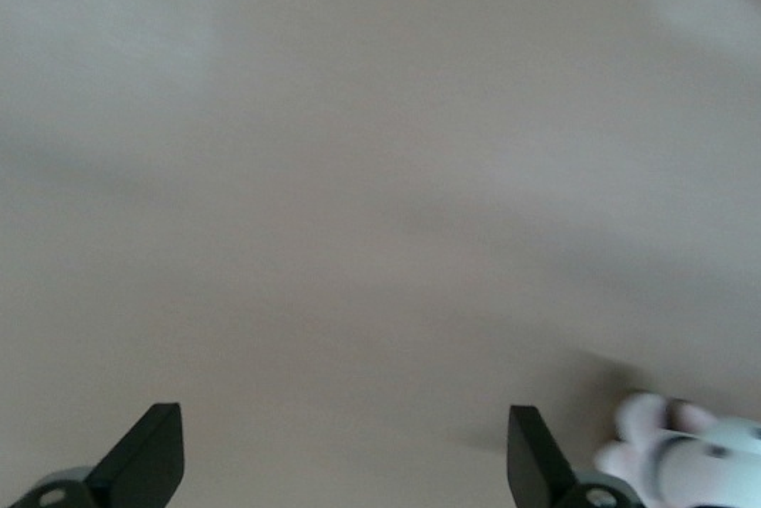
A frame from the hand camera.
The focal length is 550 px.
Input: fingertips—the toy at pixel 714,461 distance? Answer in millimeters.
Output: 384 millimeters.
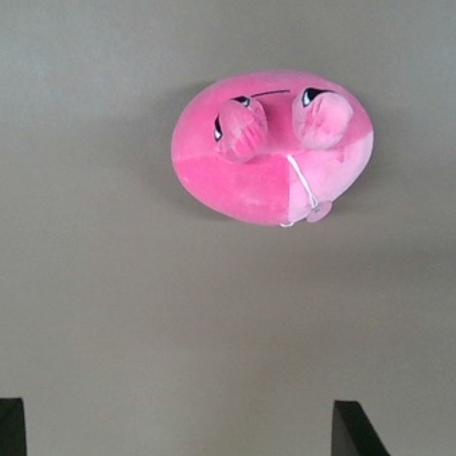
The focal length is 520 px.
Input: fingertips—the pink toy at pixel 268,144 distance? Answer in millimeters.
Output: 306 millimeters.
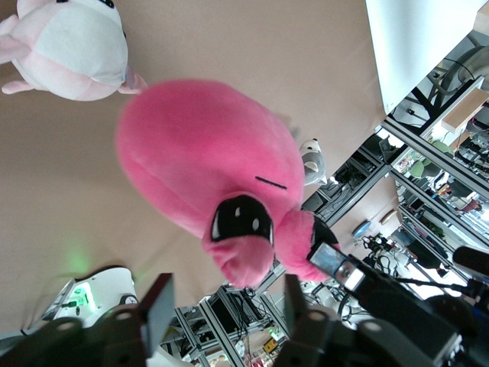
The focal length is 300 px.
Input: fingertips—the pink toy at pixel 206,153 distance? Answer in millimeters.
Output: 170 millimeters.
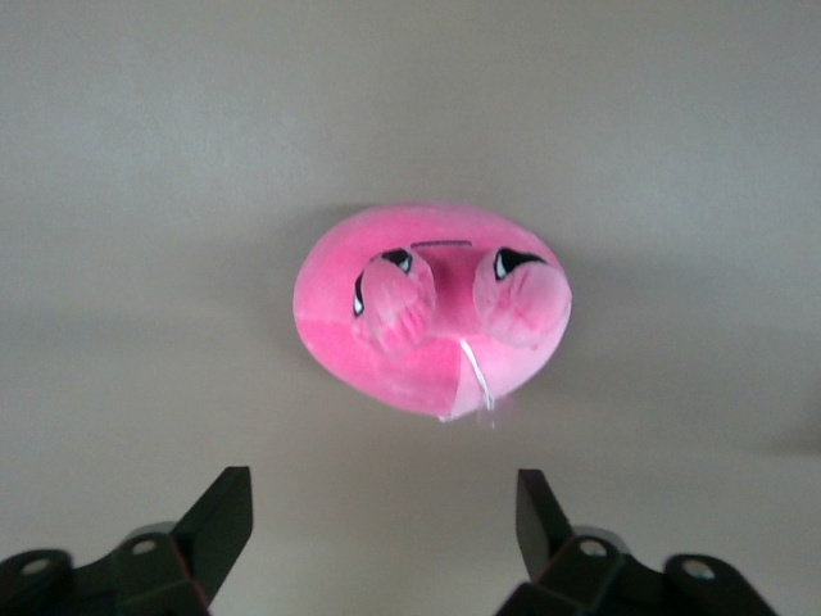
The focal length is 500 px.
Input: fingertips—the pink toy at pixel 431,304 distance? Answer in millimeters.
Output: 105 millimeters.
